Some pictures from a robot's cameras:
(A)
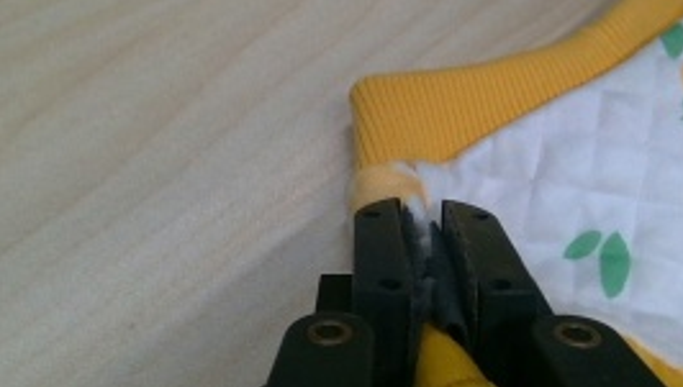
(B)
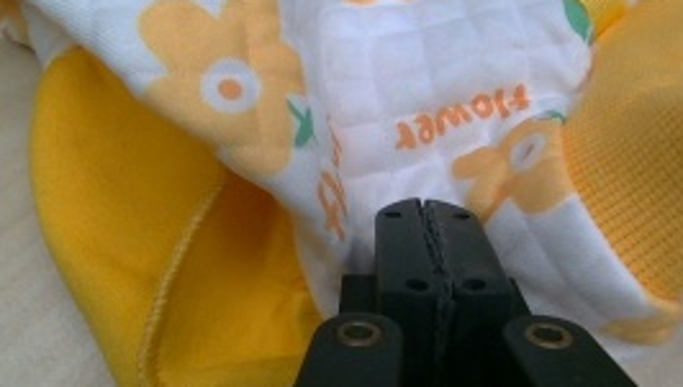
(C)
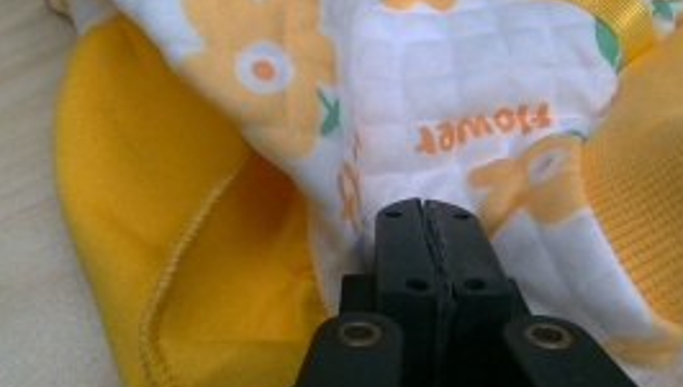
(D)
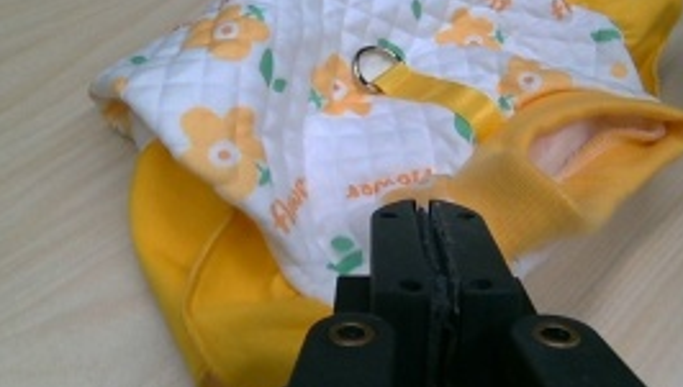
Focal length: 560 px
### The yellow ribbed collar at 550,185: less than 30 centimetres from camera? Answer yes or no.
yes

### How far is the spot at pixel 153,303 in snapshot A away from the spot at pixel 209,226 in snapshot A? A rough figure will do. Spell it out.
two centimetres

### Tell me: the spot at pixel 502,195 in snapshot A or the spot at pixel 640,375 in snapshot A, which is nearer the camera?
the spot at pixel 640,375 in snapshot A

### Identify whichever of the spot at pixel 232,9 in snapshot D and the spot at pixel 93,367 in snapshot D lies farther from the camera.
the spot at pixel 232,9 in snapshot D

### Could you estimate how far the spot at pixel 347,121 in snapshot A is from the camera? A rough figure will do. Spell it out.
thirteen centimetres

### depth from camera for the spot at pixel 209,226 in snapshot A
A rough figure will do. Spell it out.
twelve centimetres

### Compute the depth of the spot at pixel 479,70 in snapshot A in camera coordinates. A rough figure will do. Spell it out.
eleven centimetres

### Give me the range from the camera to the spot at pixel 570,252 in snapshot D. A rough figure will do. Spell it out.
twenty centimetres

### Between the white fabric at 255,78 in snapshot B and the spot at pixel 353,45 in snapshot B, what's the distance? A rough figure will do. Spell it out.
three centimetres

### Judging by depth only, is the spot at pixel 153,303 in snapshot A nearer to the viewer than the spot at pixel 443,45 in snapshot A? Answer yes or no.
yes

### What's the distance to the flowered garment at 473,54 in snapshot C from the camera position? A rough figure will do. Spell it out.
ten centimetres

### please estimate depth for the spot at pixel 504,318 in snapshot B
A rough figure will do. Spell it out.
seven centimetres

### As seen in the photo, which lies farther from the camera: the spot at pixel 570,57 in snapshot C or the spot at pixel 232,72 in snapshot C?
the spot at pixel 570,57 in snapshot C

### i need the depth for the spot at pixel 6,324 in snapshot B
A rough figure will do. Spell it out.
ten centimetres

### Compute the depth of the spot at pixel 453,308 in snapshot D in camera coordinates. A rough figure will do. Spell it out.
eight centimetres

